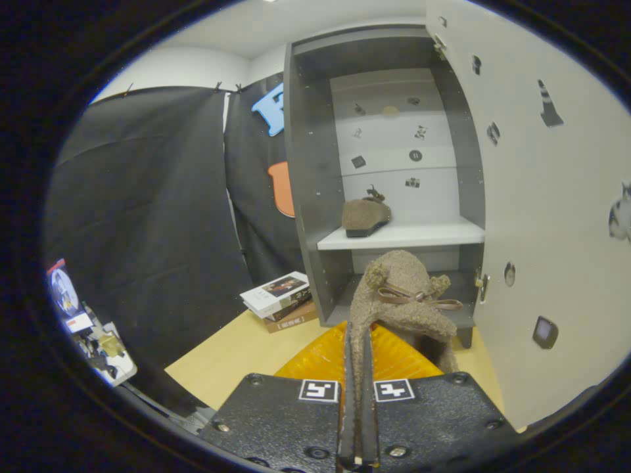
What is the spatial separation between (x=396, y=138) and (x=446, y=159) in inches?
2.97

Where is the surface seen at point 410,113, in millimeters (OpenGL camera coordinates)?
(119, 196, -228)

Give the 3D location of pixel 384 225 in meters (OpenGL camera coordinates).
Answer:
(0.082, 0.015, -0.246)

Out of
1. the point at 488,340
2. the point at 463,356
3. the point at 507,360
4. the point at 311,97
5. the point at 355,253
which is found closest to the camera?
the point at 507,360

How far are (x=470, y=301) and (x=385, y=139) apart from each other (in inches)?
9.92

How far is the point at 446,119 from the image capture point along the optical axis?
0.21 metres

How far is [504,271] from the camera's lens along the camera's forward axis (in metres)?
0.10

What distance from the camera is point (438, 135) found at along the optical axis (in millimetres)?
221

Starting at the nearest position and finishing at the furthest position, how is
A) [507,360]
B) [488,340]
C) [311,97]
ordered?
[507,360]
[488,340]
[311,97]

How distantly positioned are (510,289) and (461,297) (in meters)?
0.11

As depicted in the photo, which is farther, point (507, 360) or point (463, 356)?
point (463, 356)

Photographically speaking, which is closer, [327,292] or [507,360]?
[507,360]

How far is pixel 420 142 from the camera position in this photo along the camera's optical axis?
23.5 cm

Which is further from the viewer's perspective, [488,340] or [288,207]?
[288,207]

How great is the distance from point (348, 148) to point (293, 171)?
0.14 m

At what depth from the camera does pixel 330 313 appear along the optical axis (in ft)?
0.68

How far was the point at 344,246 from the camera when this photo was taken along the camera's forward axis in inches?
7.48

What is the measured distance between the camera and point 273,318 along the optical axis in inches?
10.57

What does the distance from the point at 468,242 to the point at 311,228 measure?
139 mm

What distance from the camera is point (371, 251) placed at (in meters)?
0.29

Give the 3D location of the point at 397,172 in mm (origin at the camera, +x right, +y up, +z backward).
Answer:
(106, 99, -258)

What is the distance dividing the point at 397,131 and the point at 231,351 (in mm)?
402

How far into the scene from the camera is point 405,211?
26.6 centimetres
